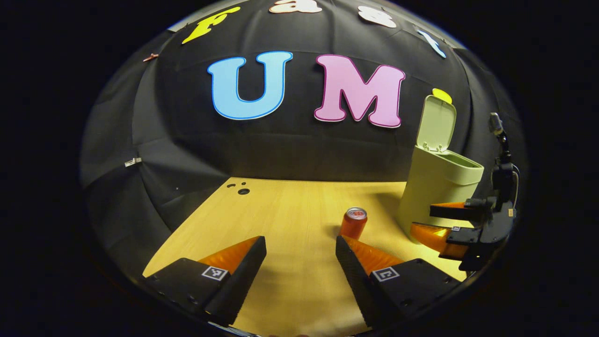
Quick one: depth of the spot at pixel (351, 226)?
Around 12.9 in.
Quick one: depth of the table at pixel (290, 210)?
Around 20.0 in.
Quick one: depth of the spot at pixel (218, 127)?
Around 20.6 in.
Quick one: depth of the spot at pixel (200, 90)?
Around 16.5 in.
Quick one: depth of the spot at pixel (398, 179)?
Around 25.7 in.
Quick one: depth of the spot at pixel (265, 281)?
Around 9.7 in.
